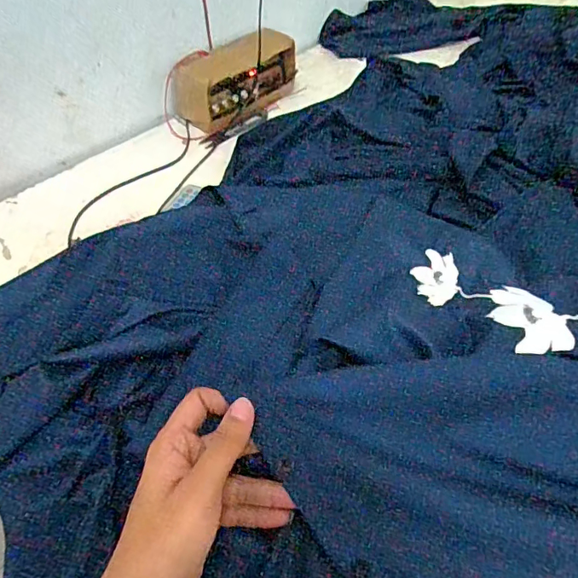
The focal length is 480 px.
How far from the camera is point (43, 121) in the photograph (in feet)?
1.955

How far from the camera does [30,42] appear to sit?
0.539 m

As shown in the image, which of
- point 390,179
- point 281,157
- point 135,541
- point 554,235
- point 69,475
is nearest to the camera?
point 135,541

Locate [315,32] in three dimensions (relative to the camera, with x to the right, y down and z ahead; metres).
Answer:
(0.046, -0.455, 0.854)

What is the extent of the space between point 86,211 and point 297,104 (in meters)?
0.346

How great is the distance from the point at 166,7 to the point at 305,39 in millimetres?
297

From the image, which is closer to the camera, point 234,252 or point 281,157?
point 234,252

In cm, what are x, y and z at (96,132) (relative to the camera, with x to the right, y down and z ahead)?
(-25.8, -21.0, 64.5)

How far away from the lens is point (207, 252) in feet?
1.553

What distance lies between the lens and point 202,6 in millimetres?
661

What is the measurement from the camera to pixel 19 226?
56.1 centimetres

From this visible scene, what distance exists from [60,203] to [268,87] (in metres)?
0.350

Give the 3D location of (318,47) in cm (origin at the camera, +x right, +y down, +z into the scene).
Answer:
(5.2, -42.7, 84.9)

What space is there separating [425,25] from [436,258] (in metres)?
0.637

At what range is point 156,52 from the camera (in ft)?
2.116

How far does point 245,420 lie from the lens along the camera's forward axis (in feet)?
0.977

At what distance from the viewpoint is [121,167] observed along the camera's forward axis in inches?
24.86

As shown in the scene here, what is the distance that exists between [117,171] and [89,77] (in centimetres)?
11.9

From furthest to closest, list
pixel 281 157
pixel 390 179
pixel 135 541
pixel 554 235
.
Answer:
pixel 281 157
pixel 390 179
pixel 554 235
pixel 135 541

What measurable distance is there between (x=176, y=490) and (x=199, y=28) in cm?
62.5

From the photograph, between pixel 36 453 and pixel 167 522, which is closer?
pixel 167 522

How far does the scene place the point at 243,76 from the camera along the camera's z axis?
68.9 cm

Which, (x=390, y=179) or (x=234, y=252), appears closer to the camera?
(x=234, y=252)
